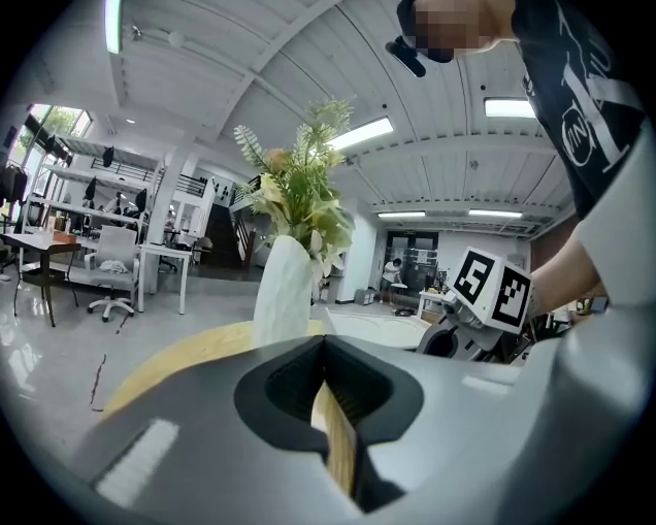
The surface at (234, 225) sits 677.4 centimetres from the camera.
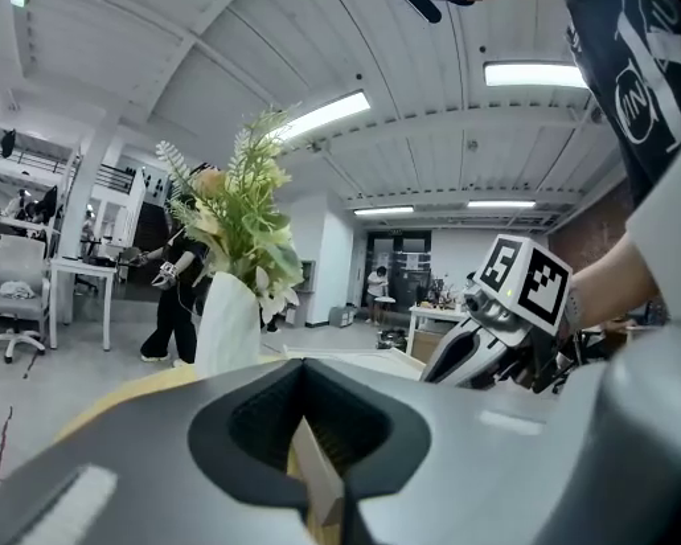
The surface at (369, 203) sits 467.1 centimetres from the camera.
